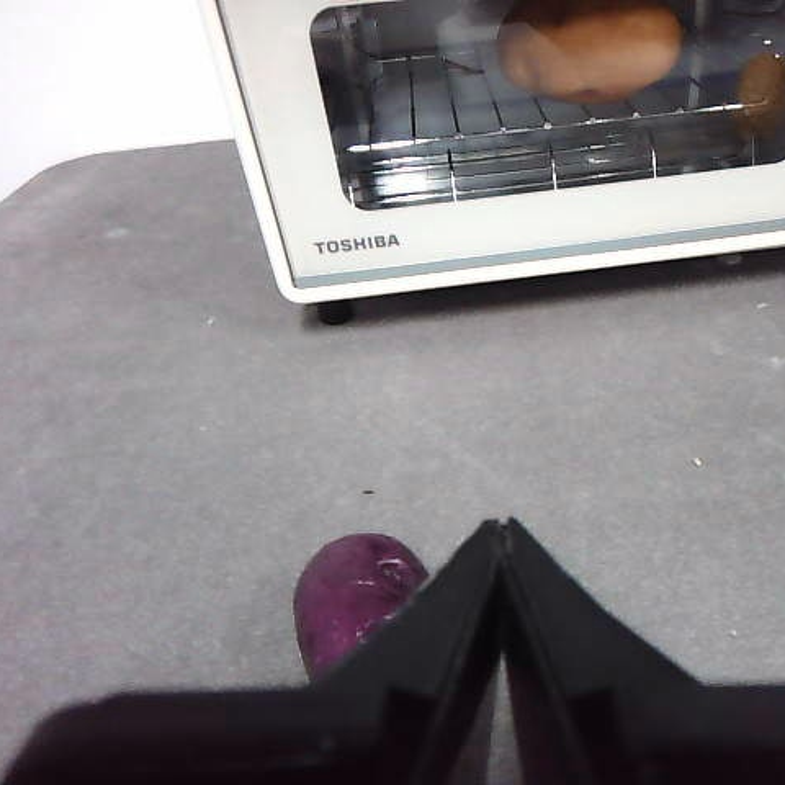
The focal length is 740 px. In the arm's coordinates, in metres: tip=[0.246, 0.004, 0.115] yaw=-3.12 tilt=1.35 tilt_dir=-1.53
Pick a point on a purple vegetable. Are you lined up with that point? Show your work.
Purple vegetable: at (354, 594)
Where the gripper would land if lowered straight down: below the image
Offset right in the image ≈ -0.047 m
Offset up in the image ≈ 0.057 m
Image right, in the arm's axes = (cos(yaw), sin(yaw)) = (cos(-3.12), sin(-3.12)) = (-1.000, -0.022)
Image up, in the arm's axes = (-sin(yaw), cos(yaw)) = (0.022, -1.000)
Move = offset right × image right + offset up × image up = -0.047 × (-1.000, -0.022) + 0.057 × (0.022, -1.000) = (0.048, -0.056) m
Goal = tip + move = (0.246, 0.004) + (0.048, -0.056) = (0.294, -0.052) m
Length of the move = √(0.048² + (-0.056)²) = 0.074 m
Lined up (within 0.02 m)? 0.074 ≥ 0.02, so no
